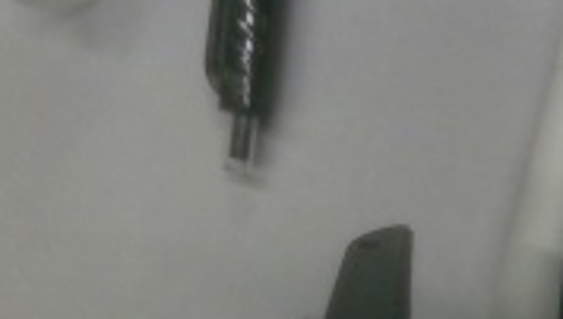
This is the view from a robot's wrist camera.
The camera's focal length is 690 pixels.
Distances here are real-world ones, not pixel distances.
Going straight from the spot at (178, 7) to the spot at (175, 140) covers 2.9 cm.
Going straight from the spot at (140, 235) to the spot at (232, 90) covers 3.9 cm.
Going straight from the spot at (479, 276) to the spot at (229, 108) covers 5.9 cm.
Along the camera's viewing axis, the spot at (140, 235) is 15.5 cm out.
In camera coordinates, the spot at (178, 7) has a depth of 15.9 cm.
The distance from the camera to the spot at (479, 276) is 12.7 cm.
